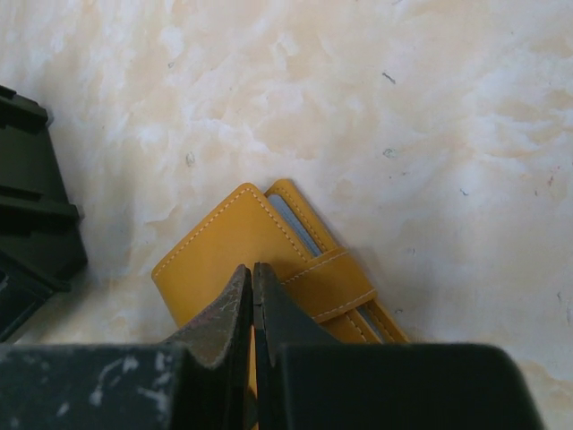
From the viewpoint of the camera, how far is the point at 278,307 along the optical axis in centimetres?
9.8

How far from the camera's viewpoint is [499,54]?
0.426 feet

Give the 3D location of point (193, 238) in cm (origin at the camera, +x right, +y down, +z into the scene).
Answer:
(-3.9, 1.0, 16.2)

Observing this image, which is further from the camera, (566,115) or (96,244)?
(96,244)

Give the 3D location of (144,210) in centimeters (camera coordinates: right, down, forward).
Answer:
(-7.5, -0.3, 20.0)

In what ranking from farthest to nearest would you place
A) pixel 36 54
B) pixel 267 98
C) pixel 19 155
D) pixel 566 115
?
pixel 36 54 → pixel 19 155 → pixel 267 98 → pixel 566 115

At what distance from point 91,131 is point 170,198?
8.4 centimetres

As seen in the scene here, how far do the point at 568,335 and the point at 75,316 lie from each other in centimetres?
22.8

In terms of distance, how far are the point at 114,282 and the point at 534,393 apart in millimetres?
188

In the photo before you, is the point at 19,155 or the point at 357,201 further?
the point at 19,155

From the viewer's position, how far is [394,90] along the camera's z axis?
0.145 meters

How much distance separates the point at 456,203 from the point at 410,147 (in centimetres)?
2.5

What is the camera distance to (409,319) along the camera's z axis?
0.434 ft

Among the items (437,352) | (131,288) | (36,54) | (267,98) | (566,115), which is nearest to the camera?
(437,352)

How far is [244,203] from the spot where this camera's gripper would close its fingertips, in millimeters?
28

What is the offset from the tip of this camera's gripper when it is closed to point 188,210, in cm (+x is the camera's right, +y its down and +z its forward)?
(-3.6, -2.4, 3.7)

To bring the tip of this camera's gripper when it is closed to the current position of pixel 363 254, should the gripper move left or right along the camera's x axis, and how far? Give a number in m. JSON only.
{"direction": "right", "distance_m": 0.039}

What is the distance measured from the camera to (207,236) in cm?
16.0

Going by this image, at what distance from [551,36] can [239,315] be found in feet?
0.417

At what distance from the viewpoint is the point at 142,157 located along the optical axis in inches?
8.09

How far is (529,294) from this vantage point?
118 mm

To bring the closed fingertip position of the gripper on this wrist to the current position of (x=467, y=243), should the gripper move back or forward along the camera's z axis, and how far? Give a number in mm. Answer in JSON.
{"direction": "back", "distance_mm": 21}

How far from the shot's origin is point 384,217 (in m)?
0.141

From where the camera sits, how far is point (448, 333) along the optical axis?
126 mm

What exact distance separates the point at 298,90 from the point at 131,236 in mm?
115

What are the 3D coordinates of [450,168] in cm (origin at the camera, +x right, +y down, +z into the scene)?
(5.5, -1.5, 13.3)
